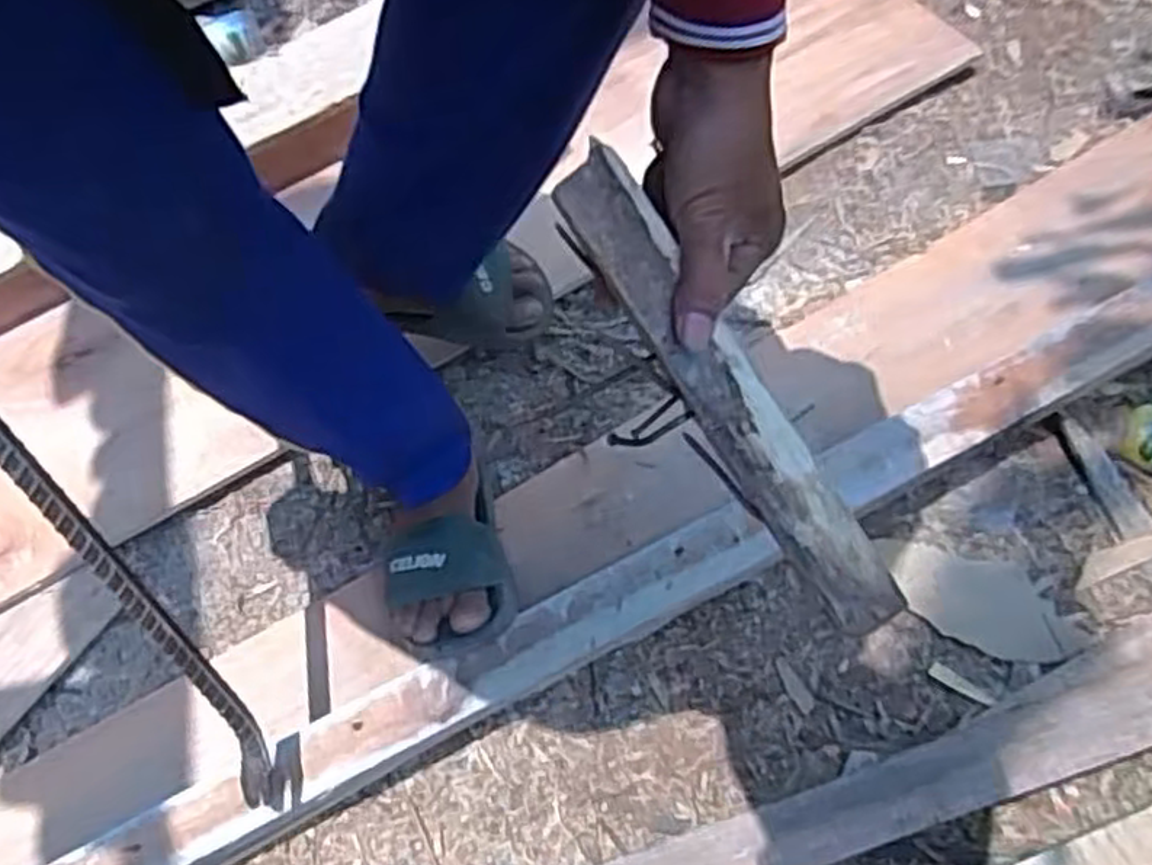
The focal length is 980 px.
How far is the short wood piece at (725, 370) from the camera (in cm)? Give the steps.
Edge pixels: (578, 167), (875, 628)
Actual size ≈ 28.2 cm
Size in pixels = √((875 - 578)² + (628 - 167)²) = 548 px
Distance from the camera = focal length · actual size / size in pixels = 980 · 28.2 / 548 = 50.4 cm
